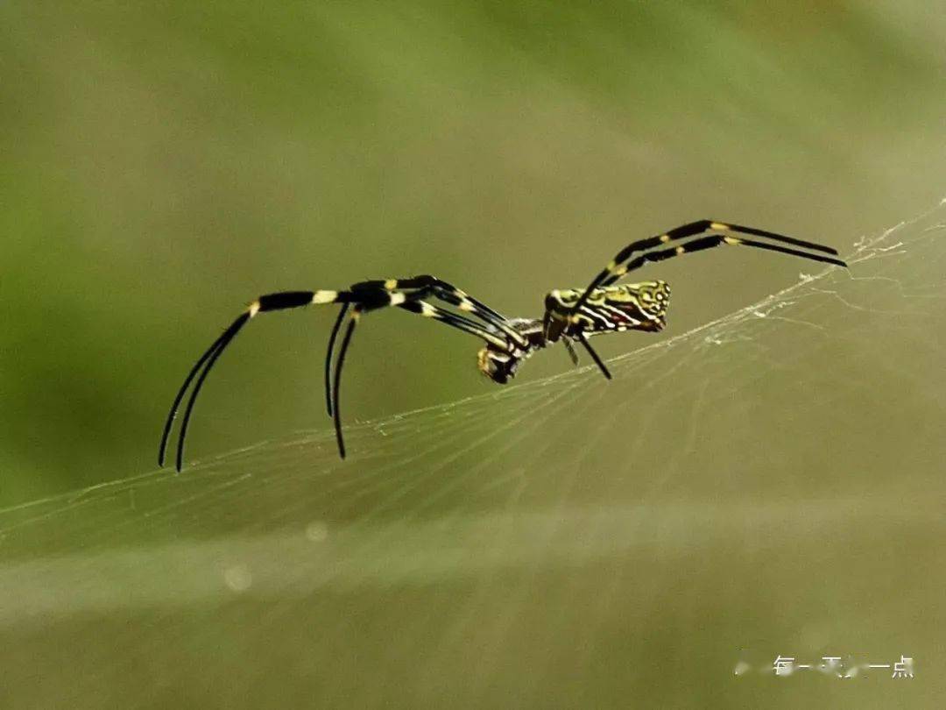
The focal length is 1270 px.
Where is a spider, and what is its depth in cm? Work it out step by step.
Location: (498, 329)
Edges: (181, 386), (829, 248)
Apparent size = sqrt((829 - 181)^2 + (386 - 248)^2) = 663 px
Physical size: about 6.8 cm
Depth = focal length * physical size / apparent size = 1270 * 6.8 / 663 = 13.0 cm
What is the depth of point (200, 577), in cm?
15.3
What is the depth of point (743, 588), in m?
0.17
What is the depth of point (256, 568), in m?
0.15
